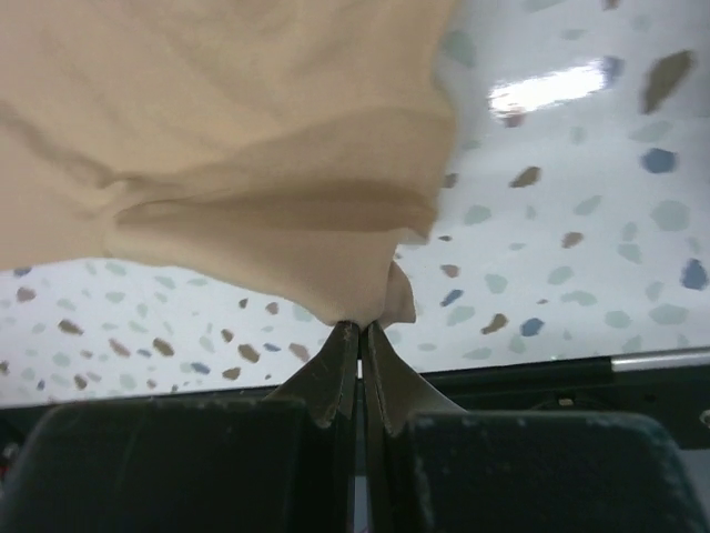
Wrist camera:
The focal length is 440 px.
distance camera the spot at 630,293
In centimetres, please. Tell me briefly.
Looks like 24.6 cm.

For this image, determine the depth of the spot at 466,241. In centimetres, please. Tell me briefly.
It's roughly 24.4 cm from the lens.

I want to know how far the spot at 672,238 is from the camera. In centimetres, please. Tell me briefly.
It's 22.3 cm away.

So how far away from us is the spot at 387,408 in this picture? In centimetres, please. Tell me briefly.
The depth is 7.4 cm.

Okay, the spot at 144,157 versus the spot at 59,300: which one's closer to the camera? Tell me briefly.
The spot at 144,157 is nearer.

